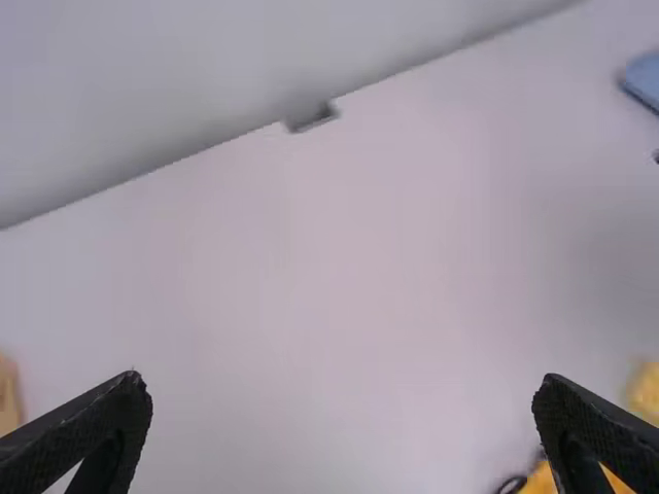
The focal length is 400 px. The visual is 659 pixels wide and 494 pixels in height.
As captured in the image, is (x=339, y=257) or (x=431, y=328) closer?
(x=431, y=328)

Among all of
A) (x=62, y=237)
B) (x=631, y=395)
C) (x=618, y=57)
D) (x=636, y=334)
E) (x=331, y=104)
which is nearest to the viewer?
(x=631, y=395)

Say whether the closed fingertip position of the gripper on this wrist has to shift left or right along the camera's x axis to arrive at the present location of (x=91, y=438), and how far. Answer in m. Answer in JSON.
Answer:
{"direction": "left", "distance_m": 0.046}

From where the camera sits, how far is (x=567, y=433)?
82 mm

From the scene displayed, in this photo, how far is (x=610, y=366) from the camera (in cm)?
32.7

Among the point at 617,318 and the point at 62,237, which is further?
the point at 62,237

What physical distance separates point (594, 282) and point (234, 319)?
32.7 cm

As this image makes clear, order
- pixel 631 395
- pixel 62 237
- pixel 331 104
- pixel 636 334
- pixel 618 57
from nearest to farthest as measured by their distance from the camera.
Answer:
pixel 631 395 → pixel 636 334 → pixel 62 237 → pixel 331 104 → pixel 618 57

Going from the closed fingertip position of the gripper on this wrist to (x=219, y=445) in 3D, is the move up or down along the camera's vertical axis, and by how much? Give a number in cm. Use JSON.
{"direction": "down", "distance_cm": 11.1}

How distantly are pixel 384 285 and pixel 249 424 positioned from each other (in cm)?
16.0

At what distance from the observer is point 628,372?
325 millimetres

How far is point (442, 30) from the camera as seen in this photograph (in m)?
0.528

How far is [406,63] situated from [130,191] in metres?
0.384

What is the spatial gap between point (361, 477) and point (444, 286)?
0.170m

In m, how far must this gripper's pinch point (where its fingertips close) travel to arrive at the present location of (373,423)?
0.235

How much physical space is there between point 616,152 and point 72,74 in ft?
1.810

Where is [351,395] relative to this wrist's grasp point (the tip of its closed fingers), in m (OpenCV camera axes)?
(0.010, 0.080, 0.222)

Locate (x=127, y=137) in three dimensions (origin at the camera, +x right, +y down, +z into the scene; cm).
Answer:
(-22.1, -11.9, 41.7)

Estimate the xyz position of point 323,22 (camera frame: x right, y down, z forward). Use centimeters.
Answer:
(-1.6, -24.8, 43.2)

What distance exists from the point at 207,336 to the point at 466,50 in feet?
1.588

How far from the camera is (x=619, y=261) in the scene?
0.375m

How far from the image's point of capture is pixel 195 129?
450mm

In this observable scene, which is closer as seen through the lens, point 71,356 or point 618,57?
point 71,356

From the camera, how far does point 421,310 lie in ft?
1.155

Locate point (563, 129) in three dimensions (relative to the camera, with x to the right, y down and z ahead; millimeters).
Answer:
(261, -141, 461)

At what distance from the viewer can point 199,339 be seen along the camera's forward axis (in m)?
0.340

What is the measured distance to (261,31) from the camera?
0.405 metres
